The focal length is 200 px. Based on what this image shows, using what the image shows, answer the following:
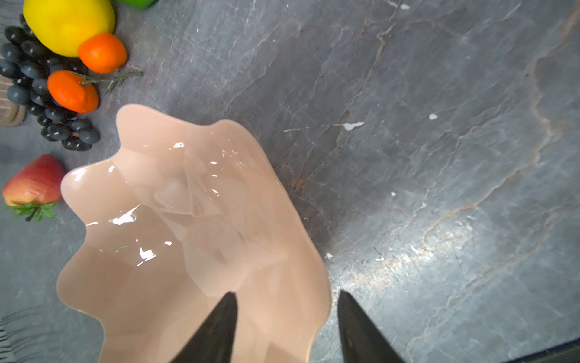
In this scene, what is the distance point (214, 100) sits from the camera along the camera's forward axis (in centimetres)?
20.6

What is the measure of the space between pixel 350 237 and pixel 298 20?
178 mm

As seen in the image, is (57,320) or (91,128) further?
(57,320)

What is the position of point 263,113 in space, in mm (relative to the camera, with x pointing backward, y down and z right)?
(-189, -62, -23)

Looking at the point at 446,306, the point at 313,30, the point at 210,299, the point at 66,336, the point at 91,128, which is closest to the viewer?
the point at 446,306

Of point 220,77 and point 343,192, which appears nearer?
point 343,192

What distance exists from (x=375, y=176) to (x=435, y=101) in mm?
63

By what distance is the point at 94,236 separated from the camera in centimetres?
16.8

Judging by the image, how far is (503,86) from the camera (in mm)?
133

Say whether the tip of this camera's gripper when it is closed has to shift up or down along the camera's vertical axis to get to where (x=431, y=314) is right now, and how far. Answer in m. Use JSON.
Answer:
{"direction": "down", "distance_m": 0.040}

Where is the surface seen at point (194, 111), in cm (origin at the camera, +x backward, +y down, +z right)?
(-21.5, -7.2, -9.9)

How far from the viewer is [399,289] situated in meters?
0.158

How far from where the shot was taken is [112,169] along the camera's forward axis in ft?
0.536

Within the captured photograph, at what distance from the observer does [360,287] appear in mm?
167

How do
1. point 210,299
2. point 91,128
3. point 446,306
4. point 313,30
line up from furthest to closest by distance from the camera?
point 91,128 → point 210,299 → point 313,30 → point 446,306

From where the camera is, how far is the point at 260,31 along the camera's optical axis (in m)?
0.186

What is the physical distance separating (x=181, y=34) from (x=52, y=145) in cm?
27.2

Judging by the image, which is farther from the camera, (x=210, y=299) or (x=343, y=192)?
(x=210, y=299)

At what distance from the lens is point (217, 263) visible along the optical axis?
0.196 m

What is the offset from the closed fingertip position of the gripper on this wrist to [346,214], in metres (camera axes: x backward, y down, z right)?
(-0.074, -0.027, 0.049)

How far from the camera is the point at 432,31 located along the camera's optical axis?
14.4cm

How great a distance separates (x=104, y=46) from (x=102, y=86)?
2.55 inches

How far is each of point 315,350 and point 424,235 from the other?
13.4 centimetres

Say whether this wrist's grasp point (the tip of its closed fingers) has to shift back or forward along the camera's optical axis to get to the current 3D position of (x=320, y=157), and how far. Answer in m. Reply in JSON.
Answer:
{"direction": "forward", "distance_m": 0.080}

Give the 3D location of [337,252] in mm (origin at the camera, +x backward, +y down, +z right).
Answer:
(-172, 54, 42)

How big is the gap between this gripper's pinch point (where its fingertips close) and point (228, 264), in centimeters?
11.6
